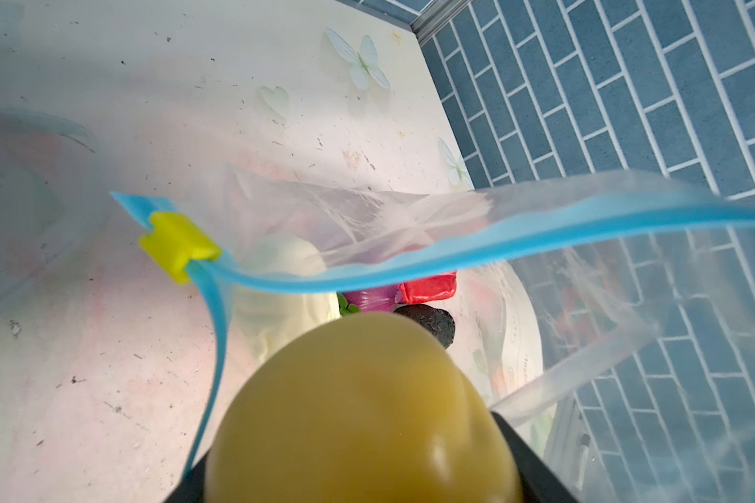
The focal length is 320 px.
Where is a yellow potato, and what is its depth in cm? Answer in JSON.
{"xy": [421, 435], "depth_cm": 6.1}
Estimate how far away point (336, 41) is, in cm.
42.8
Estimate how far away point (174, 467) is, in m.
0.19
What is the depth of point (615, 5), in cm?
48.8
